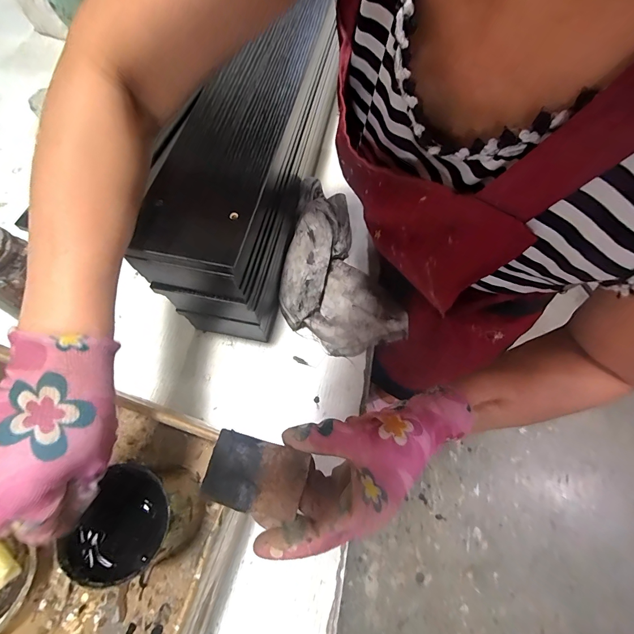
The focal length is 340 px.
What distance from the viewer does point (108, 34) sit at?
221mm

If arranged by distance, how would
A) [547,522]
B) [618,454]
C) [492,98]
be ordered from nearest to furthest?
[492,98]
[547,522]
[618,454]

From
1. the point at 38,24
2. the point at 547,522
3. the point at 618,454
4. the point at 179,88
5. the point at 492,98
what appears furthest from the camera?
the point at 618,454

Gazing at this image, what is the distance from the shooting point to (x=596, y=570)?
1072 mm

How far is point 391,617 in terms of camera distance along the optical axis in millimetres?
1044

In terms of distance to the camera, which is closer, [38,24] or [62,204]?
[62,204]

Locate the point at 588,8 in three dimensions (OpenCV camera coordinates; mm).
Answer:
(109, -123, 137)

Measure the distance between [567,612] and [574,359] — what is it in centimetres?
123.9

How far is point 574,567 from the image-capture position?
3.531 ft

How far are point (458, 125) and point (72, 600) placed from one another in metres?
0.52

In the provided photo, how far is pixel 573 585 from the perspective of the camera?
106.1 centimetres

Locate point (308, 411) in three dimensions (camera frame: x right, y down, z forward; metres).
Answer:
(-0.011, 0.115, 0.415)

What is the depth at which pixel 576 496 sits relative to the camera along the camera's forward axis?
116.0cm

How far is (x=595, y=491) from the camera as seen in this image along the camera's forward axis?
1.19m

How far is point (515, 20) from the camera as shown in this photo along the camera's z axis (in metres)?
0.16

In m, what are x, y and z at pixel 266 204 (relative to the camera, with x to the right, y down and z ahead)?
(-0.067, -0.149, 0.455)

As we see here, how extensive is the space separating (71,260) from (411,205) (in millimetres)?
234

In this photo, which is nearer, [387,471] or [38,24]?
[387,471]

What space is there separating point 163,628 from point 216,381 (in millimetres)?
237

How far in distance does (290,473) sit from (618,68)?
0.907 ft

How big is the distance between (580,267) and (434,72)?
145 mm

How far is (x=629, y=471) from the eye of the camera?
1.31 m

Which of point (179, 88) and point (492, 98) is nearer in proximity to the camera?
point (492, 98)
